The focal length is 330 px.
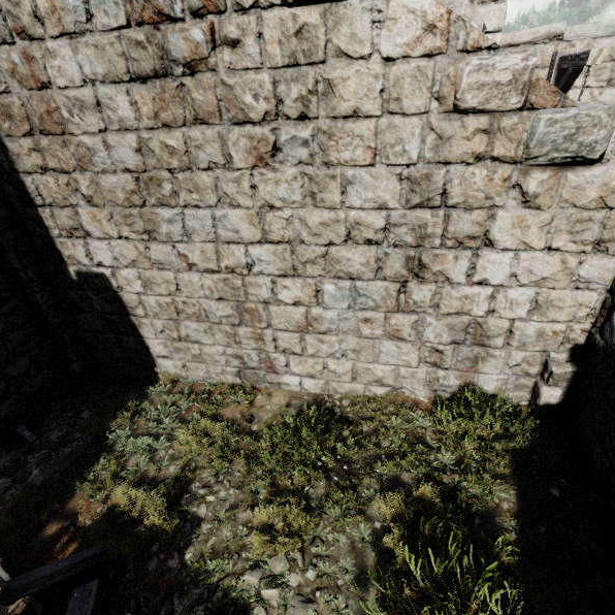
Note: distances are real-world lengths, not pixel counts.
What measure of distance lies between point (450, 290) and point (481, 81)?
2242mm

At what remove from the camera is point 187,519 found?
416cm

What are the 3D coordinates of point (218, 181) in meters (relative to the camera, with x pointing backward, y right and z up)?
(-4.23, -1.13, 1.59)

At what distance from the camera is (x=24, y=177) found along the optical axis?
4.97 metres

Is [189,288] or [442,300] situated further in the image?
[189,288]

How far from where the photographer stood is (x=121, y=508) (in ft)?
13.7

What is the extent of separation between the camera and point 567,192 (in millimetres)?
3405

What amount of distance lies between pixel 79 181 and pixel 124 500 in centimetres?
444

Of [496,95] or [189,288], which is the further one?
[189,288]

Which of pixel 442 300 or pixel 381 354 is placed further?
pixel 381 354

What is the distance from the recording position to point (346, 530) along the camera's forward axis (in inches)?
148

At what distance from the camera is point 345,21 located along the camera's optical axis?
315 centimetres

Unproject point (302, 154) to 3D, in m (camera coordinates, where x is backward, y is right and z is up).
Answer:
(-3.83, -0.05, 1.76)

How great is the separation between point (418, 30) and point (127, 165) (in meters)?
3.73

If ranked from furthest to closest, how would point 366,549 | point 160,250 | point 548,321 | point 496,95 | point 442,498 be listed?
1. point 160,250
2. point 548,321
3. point 442,498
4. point 366,549
5. point 496,95

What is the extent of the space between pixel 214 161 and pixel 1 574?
16.5 ft

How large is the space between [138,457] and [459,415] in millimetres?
4865

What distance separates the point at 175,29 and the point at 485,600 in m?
6.33

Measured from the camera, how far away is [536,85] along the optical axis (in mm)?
3047

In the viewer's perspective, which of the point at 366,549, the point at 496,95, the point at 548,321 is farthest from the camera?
the point at 548,321

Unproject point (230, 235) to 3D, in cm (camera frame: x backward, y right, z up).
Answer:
(-458, -105, 98)

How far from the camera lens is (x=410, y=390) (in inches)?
206

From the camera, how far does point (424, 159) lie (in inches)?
140
